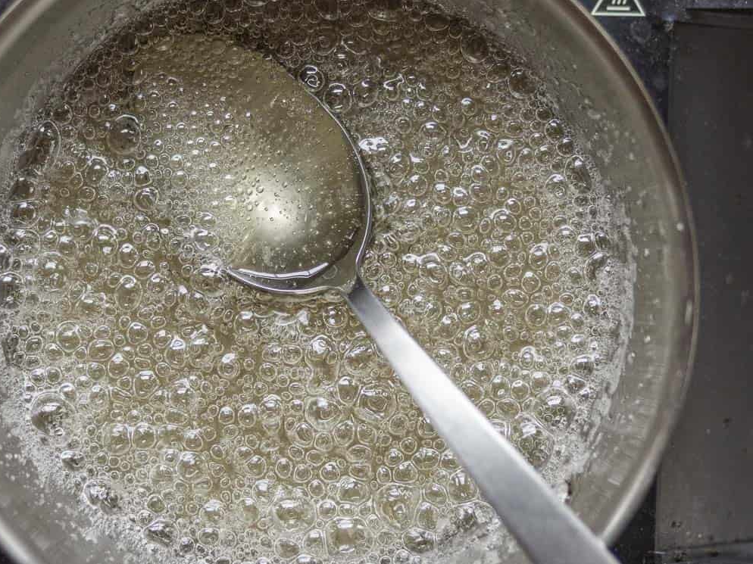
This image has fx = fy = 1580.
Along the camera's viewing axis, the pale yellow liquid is 35.4 cm out.
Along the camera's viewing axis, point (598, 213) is 34.2 cm out.
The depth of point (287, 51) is 35.2 cm.
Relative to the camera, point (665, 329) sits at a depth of 31.0 cm.
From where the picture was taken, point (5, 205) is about 34.2 cm away.
